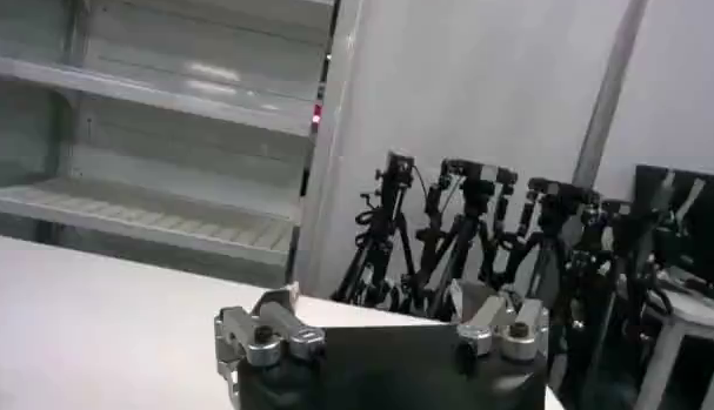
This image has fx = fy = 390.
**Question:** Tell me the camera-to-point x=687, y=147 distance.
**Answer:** 1.58 m.

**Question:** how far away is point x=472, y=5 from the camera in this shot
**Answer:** 1.48 m.

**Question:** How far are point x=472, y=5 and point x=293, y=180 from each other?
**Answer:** 0.96 m.

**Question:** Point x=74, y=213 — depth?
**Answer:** 1.10 m.

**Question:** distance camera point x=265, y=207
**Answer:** 1.46 m.

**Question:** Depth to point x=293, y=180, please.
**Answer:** 1.43 m.

